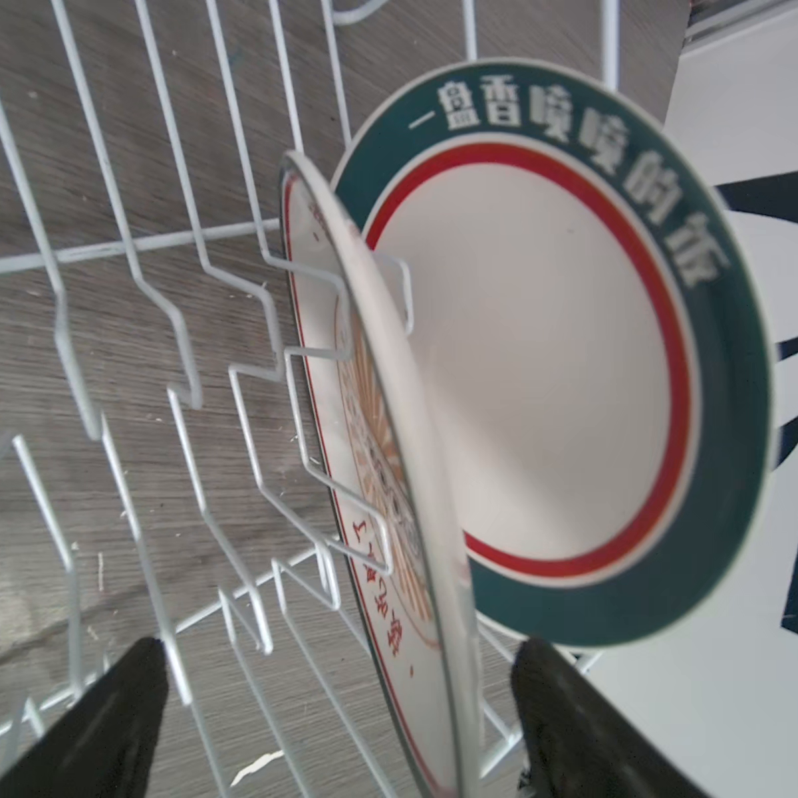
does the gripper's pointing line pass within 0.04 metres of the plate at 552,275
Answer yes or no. No.
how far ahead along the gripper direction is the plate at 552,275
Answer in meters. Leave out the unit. 0.057
